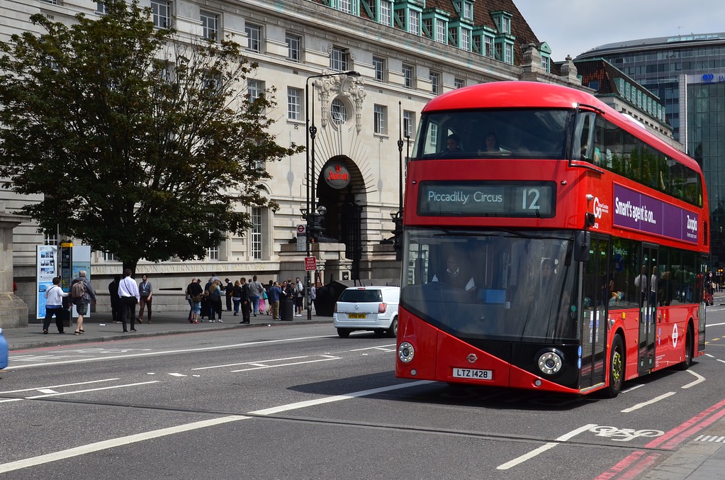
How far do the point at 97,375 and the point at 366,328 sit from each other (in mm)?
12875

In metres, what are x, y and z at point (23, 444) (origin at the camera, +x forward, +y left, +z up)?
(9.49, 3.26, -1.97)

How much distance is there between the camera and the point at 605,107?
44.4ft

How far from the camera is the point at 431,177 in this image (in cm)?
1284

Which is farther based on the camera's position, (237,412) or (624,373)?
(624,373)

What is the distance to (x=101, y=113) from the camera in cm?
3234

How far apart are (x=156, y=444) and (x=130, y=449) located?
357mm

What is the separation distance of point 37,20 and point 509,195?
2586cm

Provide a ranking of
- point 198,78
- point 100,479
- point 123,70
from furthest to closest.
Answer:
point 198,78
point 123,70
point 100,479

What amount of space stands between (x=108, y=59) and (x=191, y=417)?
76.2 feet

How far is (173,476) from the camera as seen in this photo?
812cm

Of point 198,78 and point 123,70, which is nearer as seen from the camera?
point 123,70

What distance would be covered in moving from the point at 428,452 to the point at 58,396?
19.9 ft

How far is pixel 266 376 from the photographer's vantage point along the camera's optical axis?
642 inches

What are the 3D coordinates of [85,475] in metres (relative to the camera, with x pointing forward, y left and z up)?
(8.12, 2.28, -1.94)

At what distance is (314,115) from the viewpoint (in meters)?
53.6

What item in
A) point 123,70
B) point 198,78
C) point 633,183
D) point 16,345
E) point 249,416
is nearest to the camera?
point 249,416

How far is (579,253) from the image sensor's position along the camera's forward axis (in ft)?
39.5

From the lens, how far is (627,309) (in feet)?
47.5

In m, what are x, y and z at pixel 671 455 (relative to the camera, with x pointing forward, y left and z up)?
(9.41, -3.00, -2.09)

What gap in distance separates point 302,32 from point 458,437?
4473 cm

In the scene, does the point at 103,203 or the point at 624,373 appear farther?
the point at 103,203

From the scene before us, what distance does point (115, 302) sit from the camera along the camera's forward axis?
104 feet
